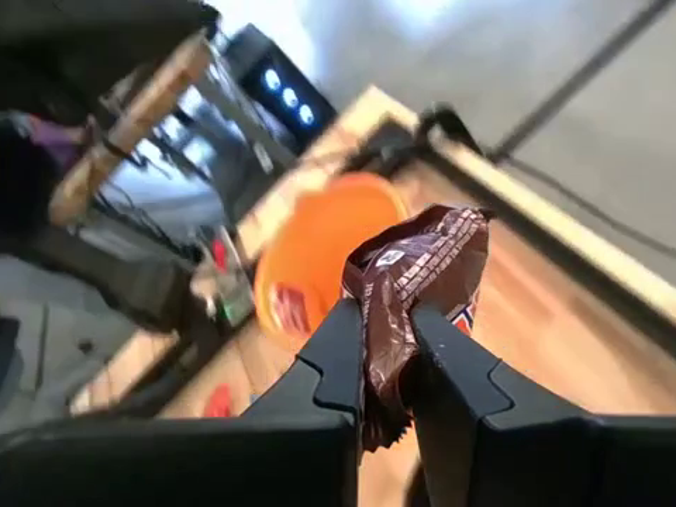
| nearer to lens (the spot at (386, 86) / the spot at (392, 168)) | The spot at (392, 168) |
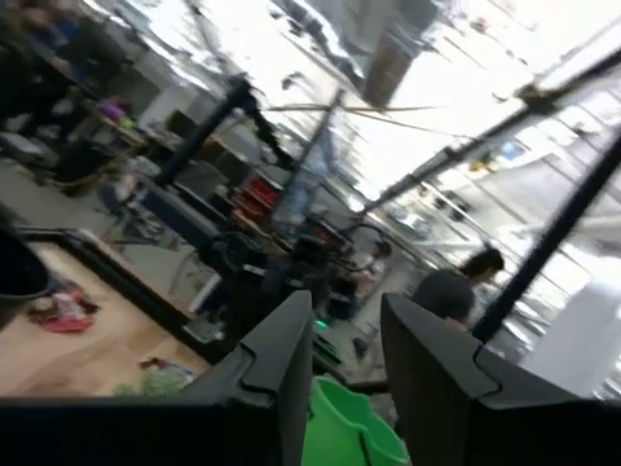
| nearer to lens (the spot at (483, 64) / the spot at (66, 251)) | The spot at (66, 251) |
